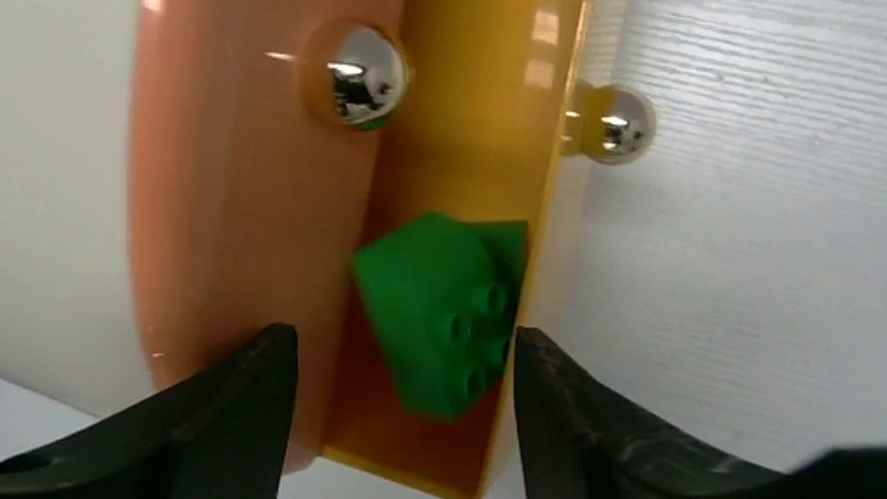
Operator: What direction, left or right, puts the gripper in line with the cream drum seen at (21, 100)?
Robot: Left.
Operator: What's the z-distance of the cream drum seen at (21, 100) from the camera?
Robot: About 11.4 cm.
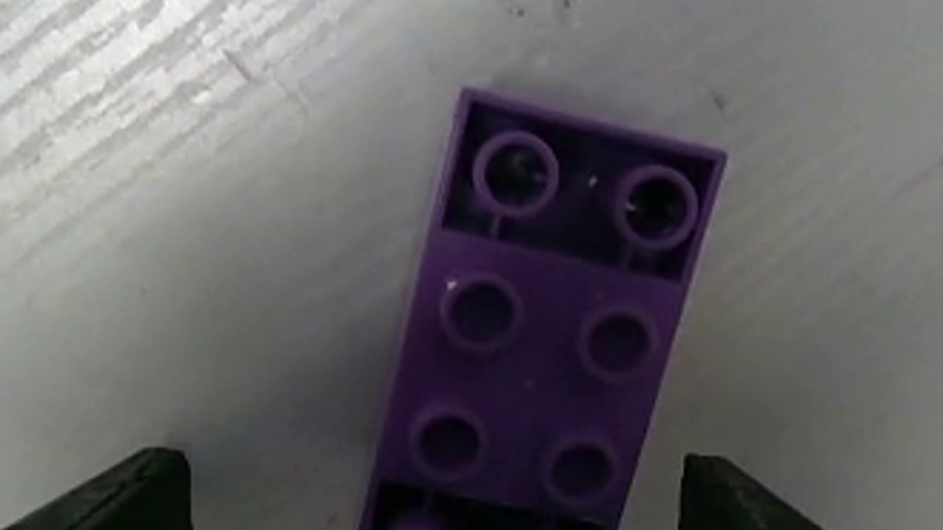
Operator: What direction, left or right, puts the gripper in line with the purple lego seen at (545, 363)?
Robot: Right.
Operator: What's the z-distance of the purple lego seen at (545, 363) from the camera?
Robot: About 13.1 cm.
